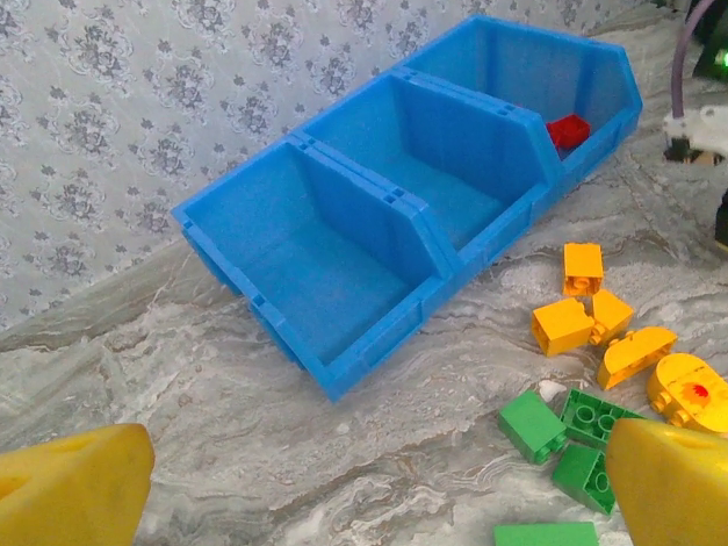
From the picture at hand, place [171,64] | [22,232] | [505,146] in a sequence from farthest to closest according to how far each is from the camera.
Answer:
[22,232] > [171,64] > [505,146]

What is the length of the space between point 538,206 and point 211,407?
0.37 m

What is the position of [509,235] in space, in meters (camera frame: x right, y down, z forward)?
(0.142, -0.037, 0.442)

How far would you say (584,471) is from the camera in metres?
0.31

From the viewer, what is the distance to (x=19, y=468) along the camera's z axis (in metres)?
0.07

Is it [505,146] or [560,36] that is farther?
[560,36]

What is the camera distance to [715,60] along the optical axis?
11.36 inches

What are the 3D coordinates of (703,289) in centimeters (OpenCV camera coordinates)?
(30.6, 1.5, 40.3)

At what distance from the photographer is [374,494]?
357 millimetres

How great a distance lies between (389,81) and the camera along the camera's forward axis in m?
0.54

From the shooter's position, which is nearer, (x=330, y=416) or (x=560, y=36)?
(x=330, y=416)

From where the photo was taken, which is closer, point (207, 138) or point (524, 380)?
point (524, 380)

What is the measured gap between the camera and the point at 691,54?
622mm

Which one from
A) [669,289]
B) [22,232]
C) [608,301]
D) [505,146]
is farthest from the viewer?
[22,232]

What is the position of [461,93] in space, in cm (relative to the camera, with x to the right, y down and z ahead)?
(10.3, -18.9, 47.8)

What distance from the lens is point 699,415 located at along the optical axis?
0.31m

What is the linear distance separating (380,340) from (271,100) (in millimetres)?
355

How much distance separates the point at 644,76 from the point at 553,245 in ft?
1.11

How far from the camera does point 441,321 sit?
1.452 feet

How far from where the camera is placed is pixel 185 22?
476 mm

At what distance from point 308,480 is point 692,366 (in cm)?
31.2

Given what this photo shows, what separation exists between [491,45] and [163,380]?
566 millimetres

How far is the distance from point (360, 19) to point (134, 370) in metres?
0.49
